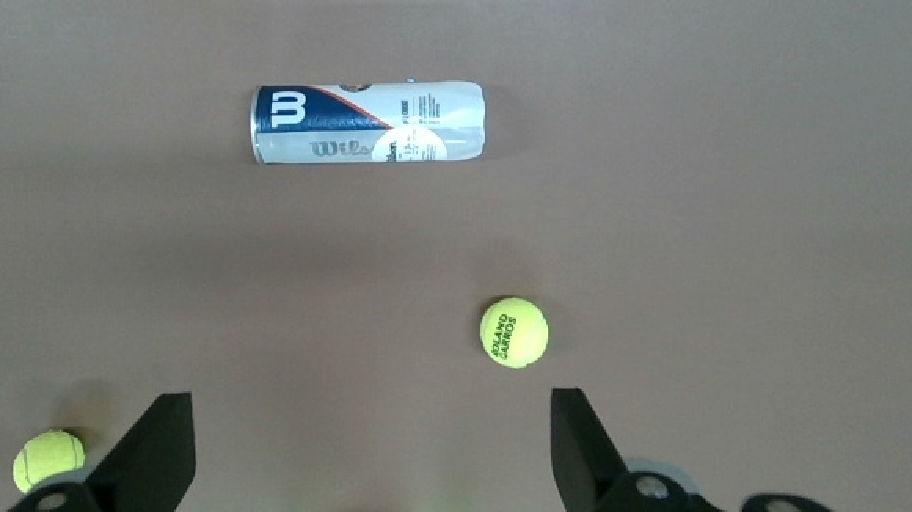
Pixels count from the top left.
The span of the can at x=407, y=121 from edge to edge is 69 mm.
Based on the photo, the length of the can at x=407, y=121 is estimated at 209 mm.
